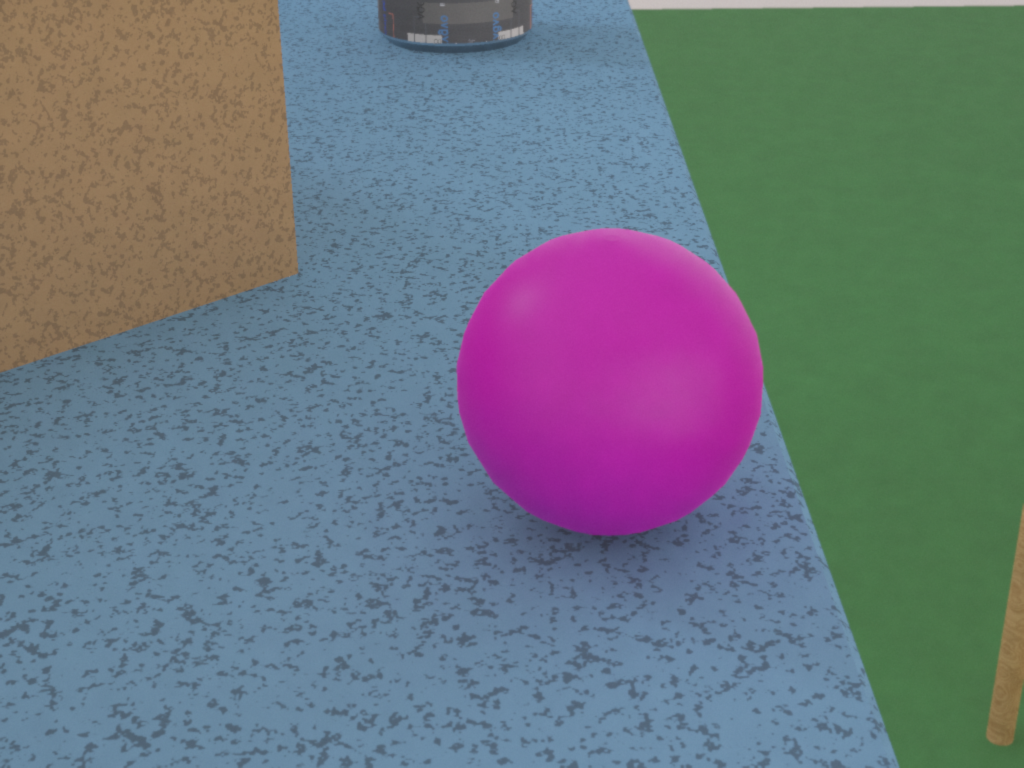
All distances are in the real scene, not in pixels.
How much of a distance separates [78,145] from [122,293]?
3.9 centimetres

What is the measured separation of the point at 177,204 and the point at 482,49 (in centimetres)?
28.0

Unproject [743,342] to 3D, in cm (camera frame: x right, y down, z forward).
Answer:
(4.1, -0.7, 26.6)

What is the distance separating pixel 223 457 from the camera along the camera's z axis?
0.32m

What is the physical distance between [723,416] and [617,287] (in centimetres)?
2.9

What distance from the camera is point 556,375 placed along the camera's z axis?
255 millimetres

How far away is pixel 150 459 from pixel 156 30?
4.20 inches

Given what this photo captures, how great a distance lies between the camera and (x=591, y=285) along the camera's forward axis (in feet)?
0.85

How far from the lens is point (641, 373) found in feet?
0.83

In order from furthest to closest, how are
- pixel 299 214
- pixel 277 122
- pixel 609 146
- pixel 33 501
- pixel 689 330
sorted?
pixel 609 146, pixel 299 214, pixel 277 122, pixel 33 501, pixel 689 330

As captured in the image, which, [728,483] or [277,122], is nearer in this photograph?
[728,483]

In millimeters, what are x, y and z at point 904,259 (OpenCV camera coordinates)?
(752, -239, 2893)

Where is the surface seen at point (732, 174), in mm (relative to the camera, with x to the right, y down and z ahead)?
(492, -467, 3366)

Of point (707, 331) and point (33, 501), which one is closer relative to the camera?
point (707, 331)

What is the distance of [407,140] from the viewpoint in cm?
51.7

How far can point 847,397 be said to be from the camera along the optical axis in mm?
2366

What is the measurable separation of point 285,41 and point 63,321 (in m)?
0.32

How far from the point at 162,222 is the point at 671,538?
16.1 cm

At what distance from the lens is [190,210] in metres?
0.38

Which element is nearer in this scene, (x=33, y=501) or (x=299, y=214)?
(x=33, y=501)

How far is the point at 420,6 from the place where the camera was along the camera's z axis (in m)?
0.62

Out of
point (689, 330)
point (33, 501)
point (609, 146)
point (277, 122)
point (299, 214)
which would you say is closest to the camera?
point (689, 330)

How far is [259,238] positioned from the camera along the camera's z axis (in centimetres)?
39.5
